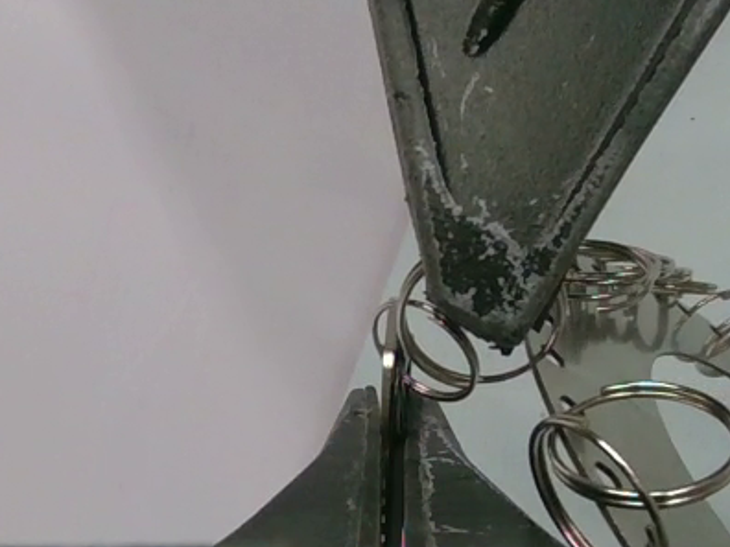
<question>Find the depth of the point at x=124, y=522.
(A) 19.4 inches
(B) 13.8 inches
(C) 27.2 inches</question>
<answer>C</answer>
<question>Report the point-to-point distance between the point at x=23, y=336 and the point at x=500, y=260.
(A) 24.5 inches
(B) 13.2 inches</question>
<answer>A</answer>
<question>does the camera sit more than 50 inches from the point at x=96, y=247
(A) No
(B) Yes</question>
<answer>A</answer>
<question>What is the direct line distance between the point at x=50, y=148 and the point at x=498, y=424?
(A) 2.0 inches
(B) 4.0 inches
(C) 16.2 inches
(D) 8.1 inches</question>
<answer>C</answer>
